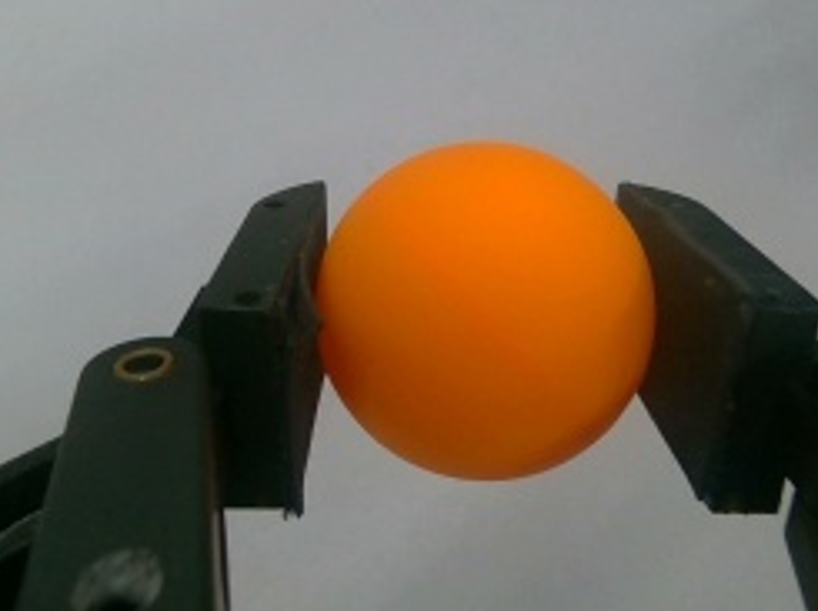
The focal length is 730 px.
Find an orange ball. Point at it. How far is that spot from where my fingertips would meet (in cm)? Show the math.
Where the fingertips would meet: pixel (462, 247), depth ~ 11.2 cm
Orange ball: pixel (482, 275), depth ~ 8.3 cm
Forward = object depth - fingertip depth = 8.3 - 11.2 = -2.9 cm
Right of the fingertips ~ 0.0 cm
Down from the fingertips ~ 0.3 cm
Straight-line distance = sqrt(forward**2 + right**2 + down**2) = sqrt((-2.9)**2 + 0.0**2 + 0.3**2) = 2.9 cm
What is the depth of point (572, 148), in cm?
26.9
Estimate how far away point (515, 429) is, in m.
0.083
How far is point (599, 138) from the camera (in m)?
0.274
